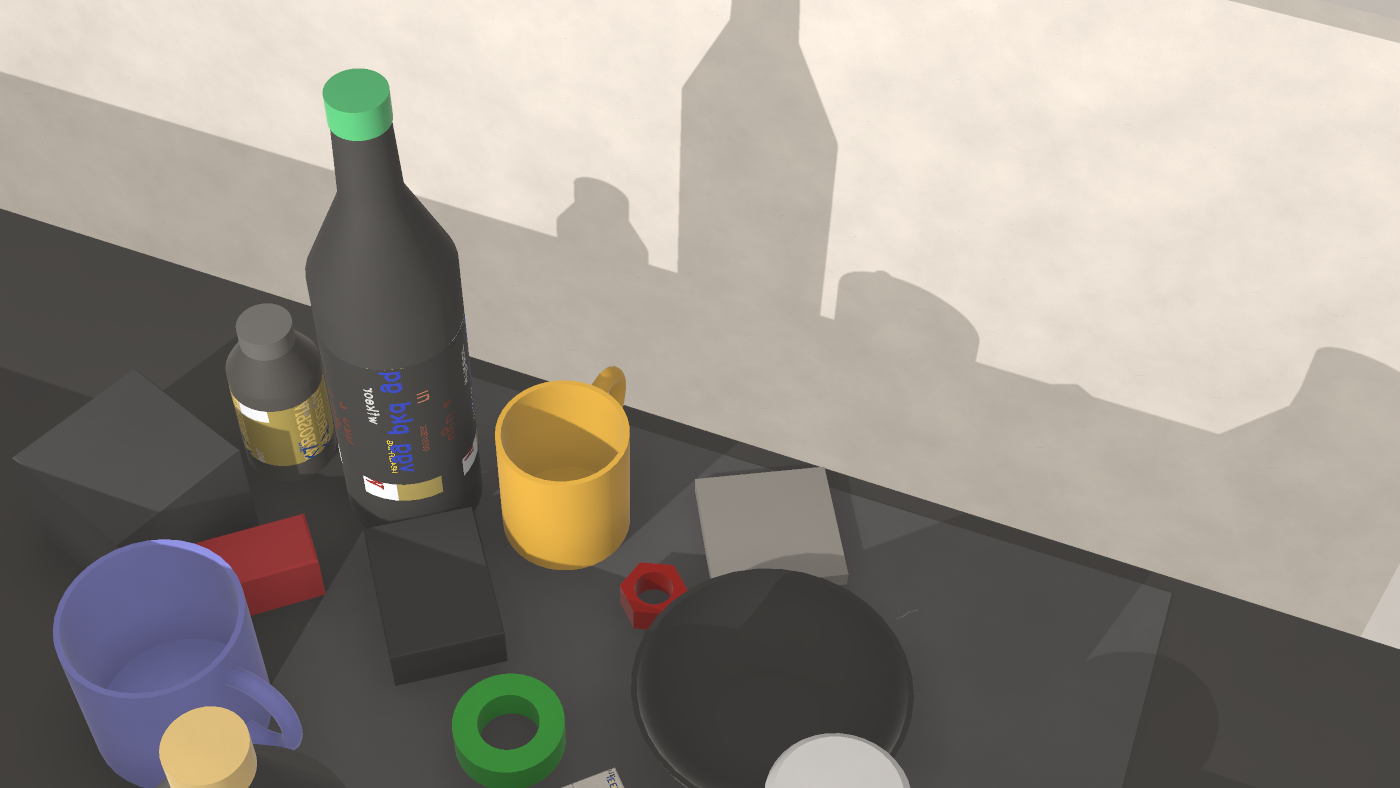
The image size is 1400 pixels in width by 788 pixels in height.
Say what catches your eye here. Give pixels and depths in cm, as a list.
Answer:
- block [272,563]: 102.8 cm

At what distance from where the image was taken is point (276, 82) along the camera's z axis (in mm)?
1449

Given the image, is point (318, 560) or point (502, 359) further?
point (502, 359)

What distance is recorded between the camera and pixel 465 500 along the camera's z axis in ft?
3.53

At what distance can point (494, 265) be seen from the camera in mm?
1515

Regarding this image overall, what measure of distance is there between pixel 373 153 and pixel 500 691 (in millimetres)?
292

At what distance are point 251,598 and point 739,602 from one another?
26.1cm

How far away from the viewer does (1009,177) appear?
4.107 ft

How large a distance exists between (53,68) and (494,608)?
2.477 feet

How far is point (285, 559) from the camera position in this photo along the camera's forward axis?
103.0 centimetres

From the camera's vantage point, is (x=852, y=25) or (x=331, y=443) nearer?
(x=331, y=443)

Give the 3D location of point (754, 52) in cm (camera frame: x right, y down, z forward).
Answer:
(3.5, -22.2, 125.3)

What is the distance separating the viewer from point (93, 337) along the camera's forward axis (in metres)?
1.17

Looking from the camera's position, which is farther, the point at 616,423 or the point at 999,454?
the point at 999,454

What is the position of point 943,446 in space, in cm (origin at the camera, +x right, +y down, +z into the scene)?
(18.6, 4.0, 147.6)

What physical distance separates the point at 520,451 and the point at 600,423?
49mm

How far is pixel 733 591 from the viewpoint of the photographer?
1034mm

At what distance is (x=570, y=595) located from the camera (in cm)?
106.1
